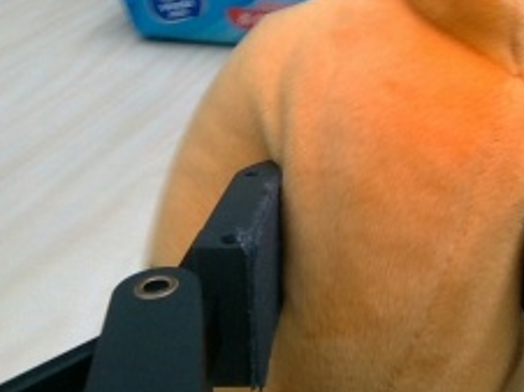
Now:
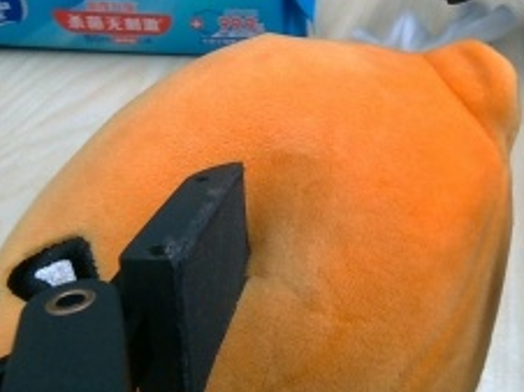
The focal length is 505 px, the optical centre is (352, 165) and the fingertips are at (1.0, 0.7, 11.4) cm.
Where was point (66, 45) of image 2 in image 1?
[232, 39]
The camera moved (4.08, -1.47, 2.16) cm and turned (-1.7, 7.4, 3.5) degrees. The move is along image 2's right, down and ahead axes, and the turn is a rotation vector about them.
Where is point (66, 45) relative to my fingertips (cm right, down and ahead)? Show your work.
In image 1: (232, 39)
Lens distortion: small
With the camera's turn undone = (232, 39) rotated by (1.7, -7.4, -3.5) degrees = (151, 27)
Disparity in x = 151 - 66 = 85 px
Pixels from centre = 151 - 352 = -201 px
Depth = (focal length * move right - pixels from centre * move ahead) / disparity = (505 * 4.08 - (-201) * 2.16) / 85 = (2060.4 - (-434.16)) / 85 = 2494.56 / 85 = 29.3 cm
Right of the camera: about -16.8 cm
Down from the camera: about -7.0 cm
Offset = (right, down, depth) - fingertips = (-16.8, -7.0, 29.3) - (1.0, 0.7, 11.4) = (-17.8, -7.7, 17.9) cm
Between the fingers? no
